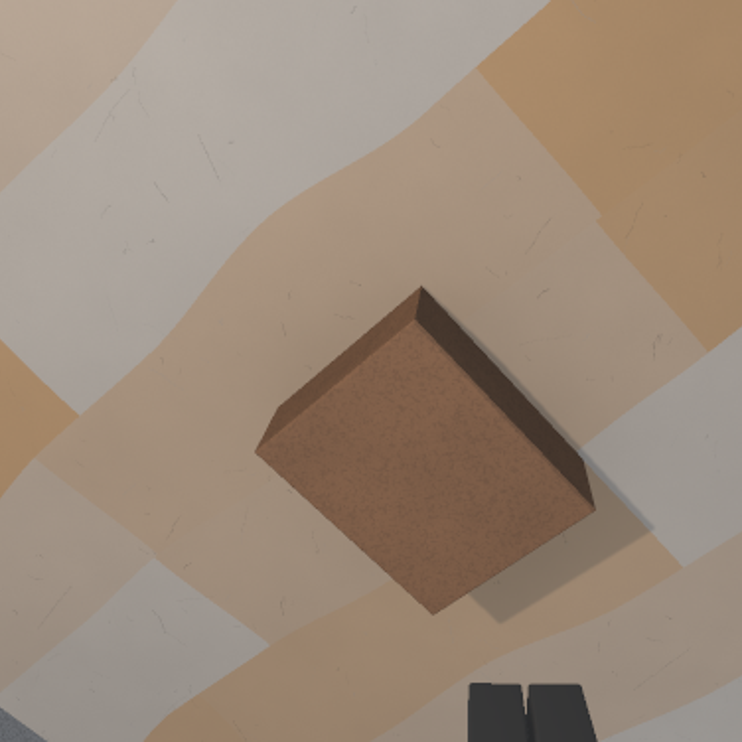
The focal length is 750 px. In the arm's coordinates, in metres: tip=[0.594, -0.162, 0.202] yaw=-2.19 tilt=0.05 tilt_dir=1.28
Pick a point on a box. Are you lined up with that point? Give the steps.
Box: at (427, 456)
Spot straight below the gripper: (494, 304)
Offset right in the image ~ -0.019 m
Offset up in the image ~ -0.034 m
Image right, in the arm's axes = (cos(yaw), sin(yaw)) = (cos(-2.19), sin(-2.19)) = (-0.580, -0.814)
Image up, in the arm's axes = (-sin(yaw), cos(yaw)) = (0.814, -0.580)
Move = offset right * image right + offset up * image up = -0.019 * (-0.580, -0.814) + (-0.034) * (0.814, -0.580) = (-0.017, 0.035) m
New position = tip + move = (0.594, -0.162) + (-0.017, 0.035) = (0.577, -0.127) m
Length of the move = sqrt((-0.017)**2 + 0.035**2) = 0.039 m
Lined up (within 0.02 m)? 0.039 >= 0.02, so no
